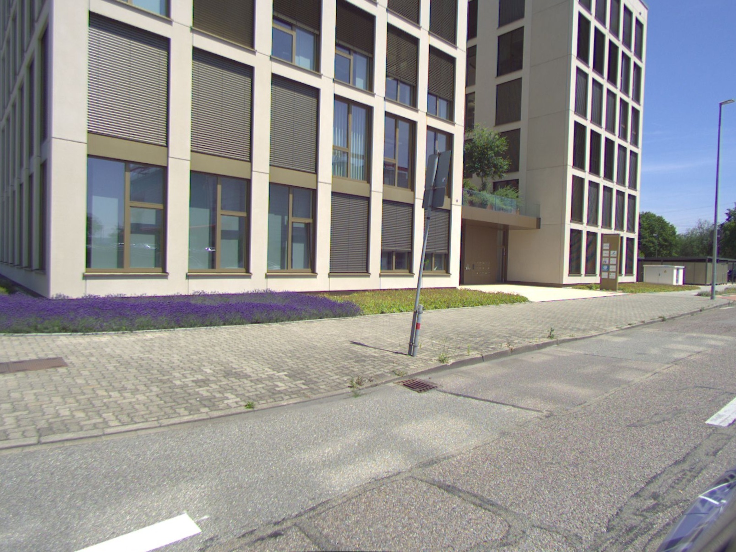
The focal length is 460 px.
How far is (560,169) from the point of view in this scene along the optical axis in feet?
102

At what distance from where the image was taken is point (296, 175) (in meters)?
16.0

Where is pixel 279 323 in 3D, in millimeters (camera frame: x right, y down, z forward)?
(-2095, 1069, 10716)

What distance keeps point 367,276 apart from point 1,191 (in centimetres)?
1987

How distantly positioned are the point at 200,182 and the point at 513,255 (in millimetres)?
25318

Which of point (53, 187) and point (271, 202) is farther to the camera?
point (271, 202)

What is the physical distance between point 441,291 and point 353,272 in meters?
3.62

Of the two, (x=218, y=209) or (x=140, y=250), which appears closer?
(x=140, y=250)

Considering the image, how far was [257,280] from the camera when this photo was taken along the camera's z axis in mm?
14965

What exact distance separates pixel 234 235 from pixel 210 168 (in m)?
2.26

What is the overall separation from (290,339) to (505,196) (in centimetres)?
2591

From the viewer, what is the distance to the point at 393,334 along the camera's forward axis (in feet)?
32.5

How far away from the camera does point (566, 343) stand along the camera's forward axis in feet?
33.9

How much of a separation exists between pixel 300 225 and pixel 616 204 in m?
29.5

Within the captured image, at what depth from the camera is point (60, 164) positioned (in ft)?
36.1

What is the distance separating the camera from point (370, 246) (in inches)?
728

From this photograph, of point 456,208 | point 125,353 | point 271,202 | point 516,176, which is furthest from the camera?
point 516,176

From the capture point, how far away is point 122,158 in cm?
1208

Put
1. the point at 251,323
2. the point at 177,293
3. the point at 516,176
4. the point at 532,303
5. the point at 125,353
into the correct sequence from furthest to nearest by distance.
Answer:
the point at 516,176, the point at 532,303, the point at 177,293, the point at 251,323, the point at 125,353

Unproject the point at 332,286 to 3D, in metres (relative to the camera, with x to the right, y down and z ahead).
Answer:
(-1.34, 0.39, 17.18)

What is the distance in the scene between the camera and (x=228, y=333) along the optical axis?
903cm

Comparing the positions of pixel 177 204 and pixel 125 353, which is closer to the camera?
pixel 125 353

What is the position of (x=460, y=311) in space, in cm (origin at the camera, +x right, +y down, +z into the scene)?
(288, 108, 1450)
